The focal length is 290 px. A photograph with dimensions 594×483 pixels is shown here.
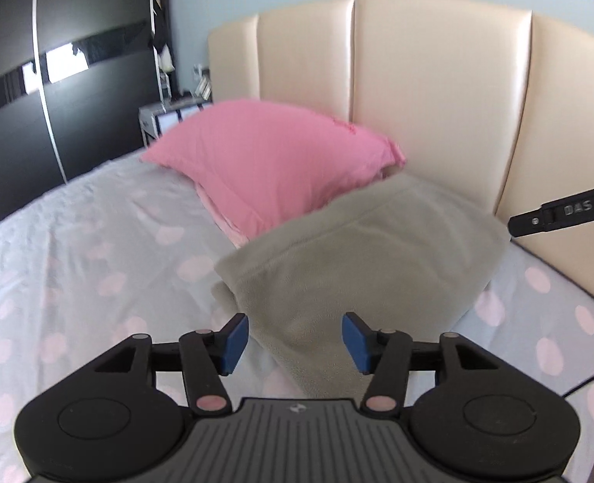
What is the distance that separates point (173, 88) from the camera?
6.270 feet

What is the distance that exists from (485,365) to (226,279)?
0.35 m

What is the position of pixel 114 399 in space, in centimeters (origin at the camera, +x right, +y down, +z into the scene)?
(-4.5, 3.8, 5.2)

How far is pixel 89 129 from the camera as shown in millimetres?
1575

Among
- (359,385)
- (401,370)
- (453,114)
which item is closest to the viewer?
(401,370)

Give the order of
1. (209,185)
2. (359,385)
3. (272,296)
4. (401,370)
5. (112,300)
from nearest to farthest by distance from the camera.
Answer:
(401,370)
(359,385)
(272,296)
(112,300)
(209,185)

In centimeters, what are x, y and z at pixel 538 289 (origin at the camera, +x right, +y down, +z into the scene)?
(48.7, 9.3, 42.5)

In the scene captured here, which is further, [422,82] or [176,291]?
[422,82]

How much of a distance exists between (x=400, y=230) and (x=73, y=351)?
605mm

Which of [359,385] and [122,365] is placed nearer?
[122,365]

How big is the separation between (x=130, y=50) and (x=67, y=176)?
103.0cm

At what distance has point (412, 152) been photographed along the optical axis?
0.68 metres

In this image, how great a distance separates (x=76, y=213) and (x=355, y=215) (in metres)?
0.87

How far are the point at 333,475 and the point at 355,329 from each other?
0.08 metres

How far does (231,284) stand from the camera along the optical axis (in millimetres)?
376

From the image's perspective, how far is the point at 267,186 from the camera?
22.80 inches

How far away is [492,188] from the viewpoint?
1.791 feet

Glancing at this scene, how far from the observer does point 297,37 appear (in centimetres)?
76.3

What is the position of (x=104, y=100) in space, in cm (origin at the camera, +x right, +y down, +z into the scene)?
(-138.2, -102.6, 155.0)

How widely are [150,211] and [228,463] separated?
0.79 meters

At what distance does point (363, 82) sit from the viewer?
687 millimetres

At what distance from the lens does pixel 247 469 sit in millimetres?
40

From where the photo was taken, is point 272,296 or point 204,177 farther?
point 204,177
